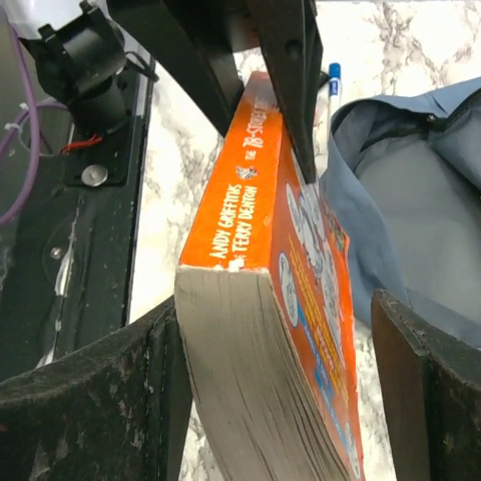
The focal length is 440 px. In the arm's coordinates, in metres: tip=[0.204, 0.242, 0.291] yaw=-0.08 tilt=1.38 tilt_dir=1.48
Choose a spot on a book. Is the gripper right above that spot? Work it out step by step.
Book: at (276, 301)
Spot straight below the gripper: (286, 298)
Gap right in the image ≈ -0.003 m
Gap up in the image ≈ -0.017 m
Image right, in the arm's axes = (cos(yaw), sin(yaw)) = (cos(-0.08), sin(-0.08)) = (0.997, -0.080)
Image up, in the arm's axes = (-sin(yaw), cos(yaw)) = (0.080, 0.997)
Move = gap right × image right + gap up × image up = -0.003 × (0.997, -0.080) + (-0.017) × (0.080, 0.997) = (-0.004, -0.017) m
Target = tip + move = (0.204, 0.242) + (-0.004, -0.017) = (0.200, 0.225) m
Length of the move = √((-0.004)² + (-0.017)²) = 0.017 m
Lined up (within 0.02 m)? 0.017 < 0.02, so yes
